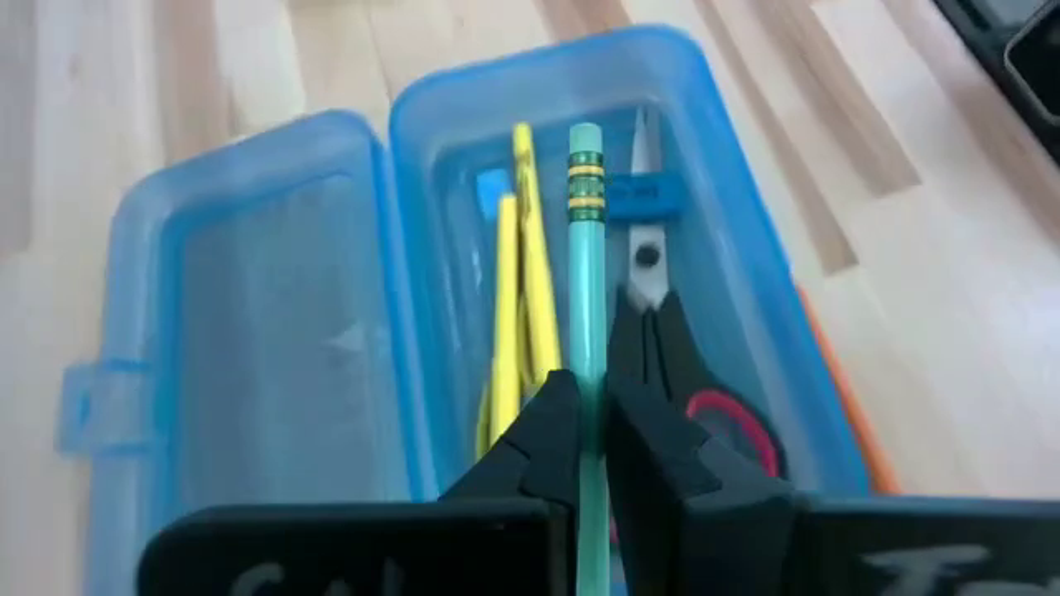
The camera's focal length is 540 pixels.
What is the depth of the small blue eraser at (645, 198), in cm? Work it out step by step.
Actual span ≈ 2.2 cm
Edges: (645, 174), (645, 221)
Span in the image = 221 - 174 = 47 px
Depth = focal length · actual span / span in the image = 540 · 2.2 / 47 = 25.3 cm
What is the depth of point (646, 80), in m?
0.26
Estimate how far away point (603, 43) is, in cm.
24.2
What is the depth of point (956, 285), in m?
0.22
